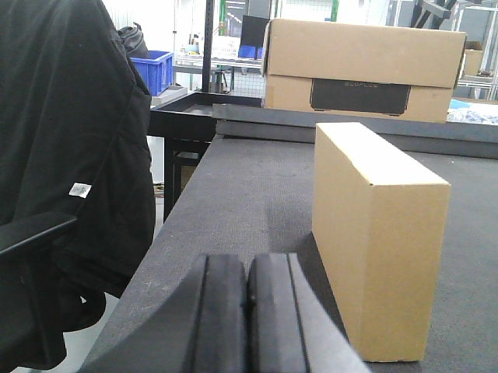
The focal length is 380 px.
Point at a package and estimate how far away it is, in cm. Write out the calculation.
Position in the image: (381, 71)
Endpoints: (264, 62), (456, 77)
Apparent size = √((456 − 264)² + (77 − 62)²) = 193 px
Real size ≈ 48.7 cm
Depth = focal length × real size / apparent size = 380 × 48.7 / 193 = 95.9 cm
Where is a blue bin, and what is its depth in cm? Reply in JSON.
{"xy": [154, 69], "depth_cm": 173.3}
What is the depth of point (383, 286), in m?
0.282
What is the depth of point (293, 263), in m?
0.099
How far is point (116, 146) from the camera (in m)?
0.882
